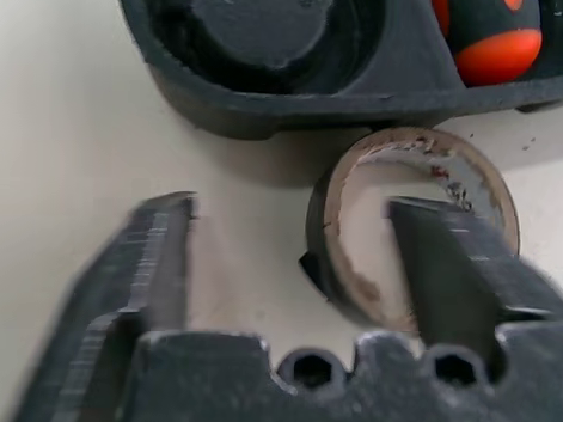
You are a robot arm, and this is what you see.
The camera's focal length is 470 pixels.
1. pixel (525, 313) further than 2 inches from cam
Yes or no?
Yes
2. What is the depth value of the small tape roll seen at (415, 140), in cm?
Approx. 11.2 centimeters
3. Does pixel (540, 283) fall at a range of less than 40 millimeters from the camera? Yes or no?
No
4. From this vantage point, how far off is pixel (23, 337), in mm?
Approx. 102 millimeters
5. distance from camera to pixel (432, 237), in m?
Approx. 0.097 meters
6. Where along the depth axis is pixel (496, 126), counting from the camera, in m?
Approx. 0.135 meters
